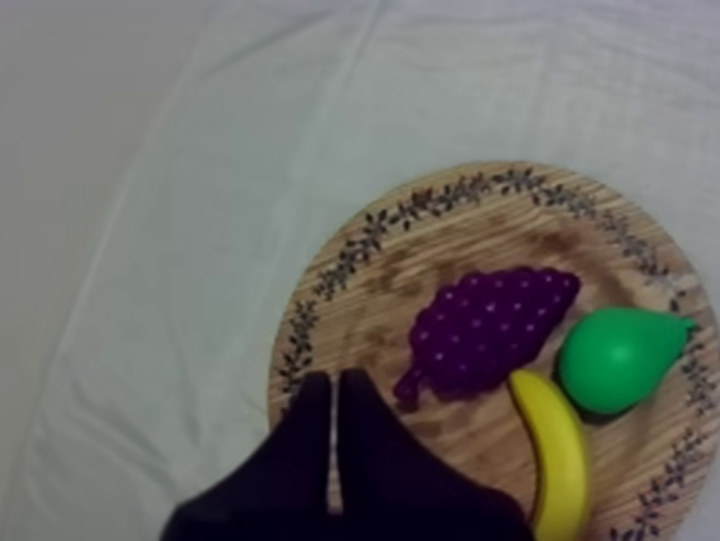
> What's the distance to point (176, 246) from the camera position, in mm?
498 mm.
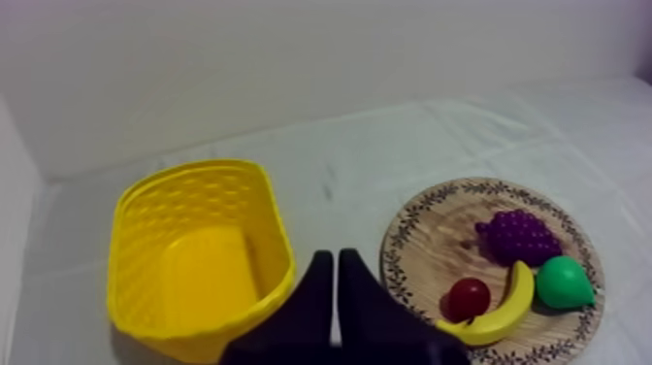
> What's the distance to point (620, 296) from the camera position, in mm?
398 mm.
